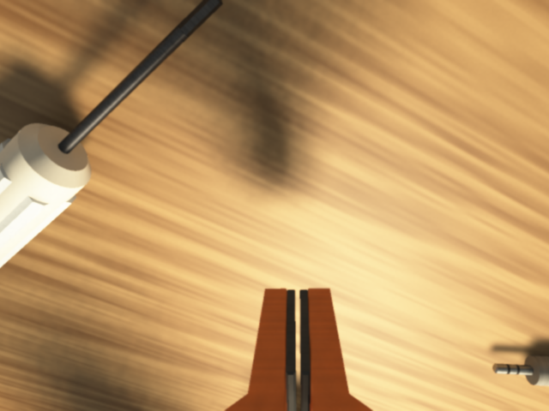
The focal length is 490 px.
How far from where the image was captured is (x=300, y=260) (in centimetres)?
15.5

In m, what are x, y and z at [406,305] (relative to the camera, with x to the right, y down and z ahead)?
(0.045, 0.034, 0.166)

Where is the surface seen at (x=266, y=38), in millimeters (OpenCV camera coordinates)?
(-2, -39, 114)

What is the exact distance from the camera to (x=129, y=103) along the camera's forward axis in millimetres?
124

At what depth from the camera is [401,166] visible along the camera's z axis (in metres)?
0.134

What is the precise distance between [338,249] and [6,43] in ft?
0.340

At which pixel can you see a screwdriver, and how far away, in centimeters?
[31, 178], 11.4 centimeters

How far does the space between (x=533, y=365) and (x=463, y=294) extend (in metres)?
0.044

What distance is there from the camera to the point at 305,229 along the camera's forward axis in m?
0.147

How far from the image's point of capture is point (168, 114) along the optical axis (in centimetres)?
12.6

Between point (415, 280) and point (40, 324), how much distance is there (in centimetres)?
13.0

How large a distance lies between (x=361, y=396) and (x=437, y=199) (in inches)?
3.84

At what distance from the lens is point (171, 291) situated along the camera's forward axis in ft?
0.536

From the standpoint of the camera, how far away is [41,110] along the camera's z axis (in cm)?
12.6

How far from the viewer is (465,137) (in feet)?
0.422
